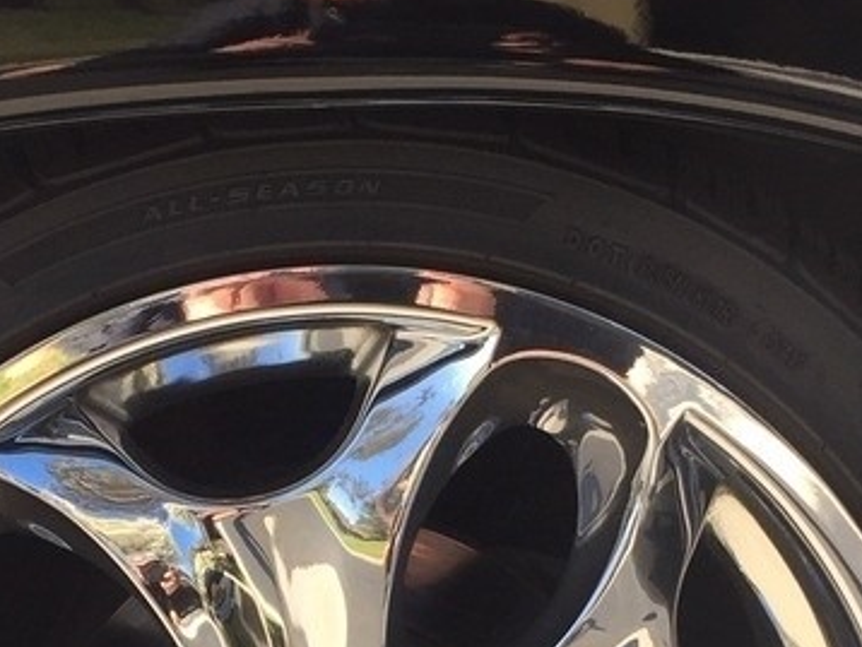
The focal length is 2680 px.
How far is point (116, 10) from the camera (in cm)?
98.2
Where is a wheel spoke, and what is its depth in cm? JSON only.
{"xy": [270, 547], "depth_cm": 107.1}
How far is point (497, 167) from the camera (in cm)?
103.6
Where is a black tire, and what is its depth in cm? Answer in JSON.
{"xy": [415, 222], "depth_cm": 103.5}
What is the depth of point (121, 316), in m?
1.044
